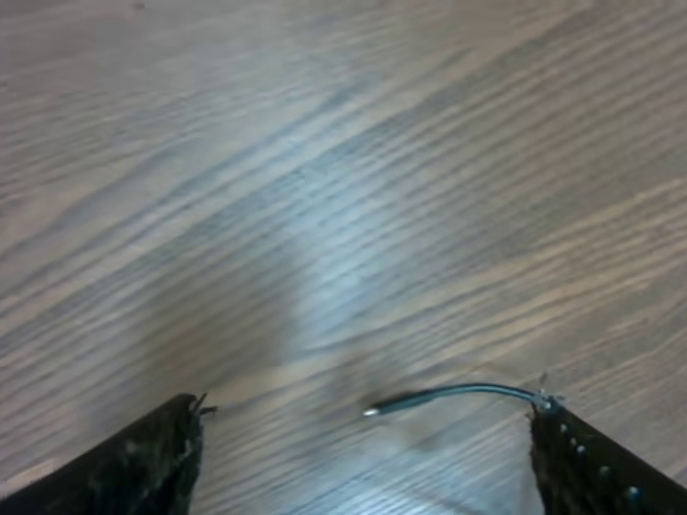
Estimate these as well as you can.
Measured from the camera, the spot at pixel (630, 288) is 27.3 cm away.
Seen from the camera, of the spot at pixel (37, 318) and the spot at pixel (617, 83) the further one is the spot at pixel (617, 83).
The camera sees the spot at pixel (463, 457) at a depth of 25.2 cm.
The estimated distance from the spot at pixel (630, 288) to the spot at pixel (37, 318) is 32.2 cm.
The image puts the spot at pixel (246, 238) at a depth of 24.0 cm.
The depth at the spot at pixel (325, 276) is 24.5 cm.
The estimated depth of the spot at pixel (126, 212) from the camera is 23.2 cm.
